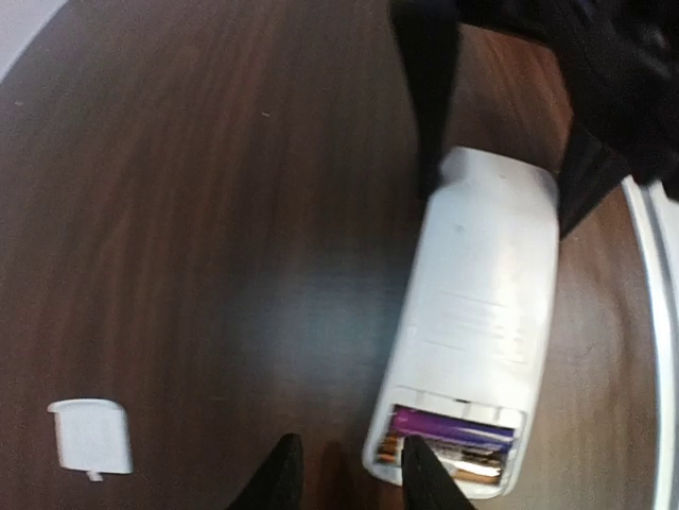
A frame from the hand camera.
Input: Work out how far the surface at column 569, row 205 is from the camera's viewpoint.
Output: 4.6 inches
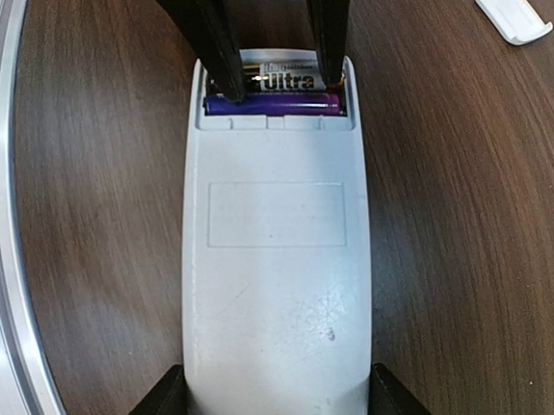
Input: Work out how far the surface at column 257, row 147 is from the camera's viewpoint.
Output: 3.7 inches
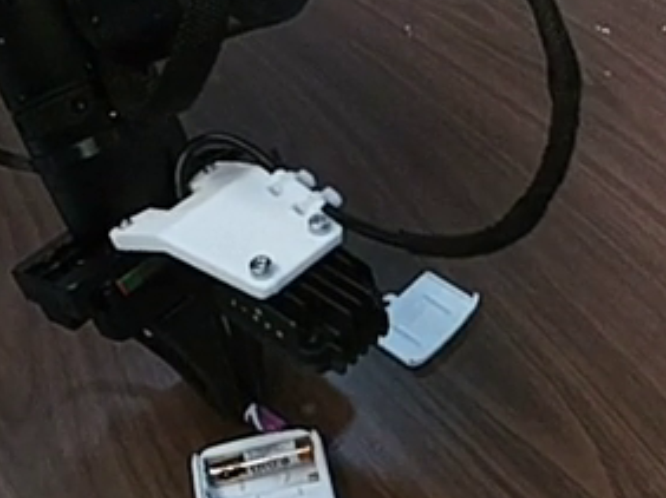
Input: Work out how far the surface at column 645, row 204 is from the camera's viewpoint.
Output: 16.4 inches
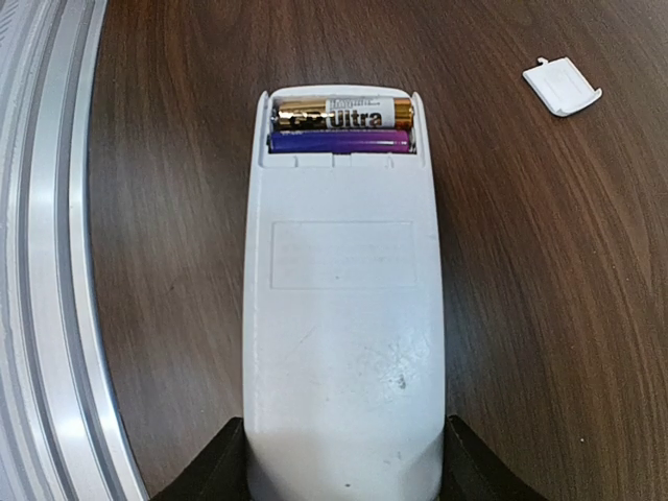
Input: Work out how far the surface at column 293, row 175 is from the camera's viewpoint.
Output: 3.8 inches
